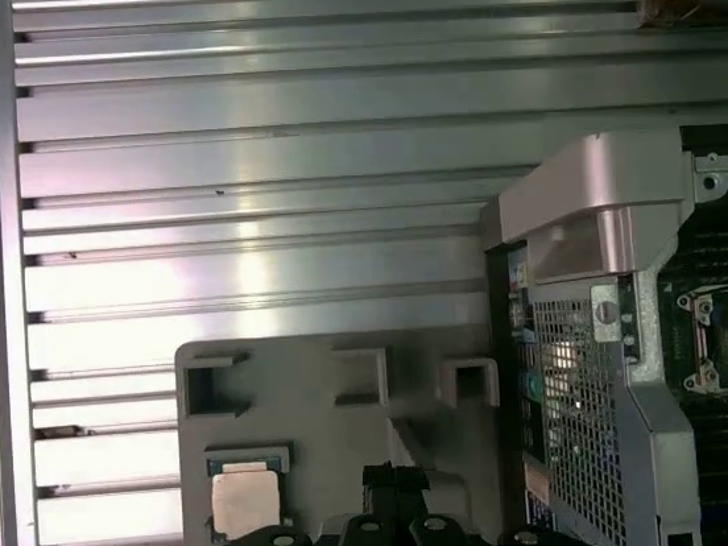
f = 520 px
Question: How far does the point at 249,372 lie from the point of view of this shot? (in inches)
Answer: ~13.9 inches

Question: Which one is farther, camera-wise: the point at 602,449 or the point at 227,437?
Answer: The point at 227,437

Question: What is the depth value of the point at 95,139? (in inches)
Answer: ~14.4 inches

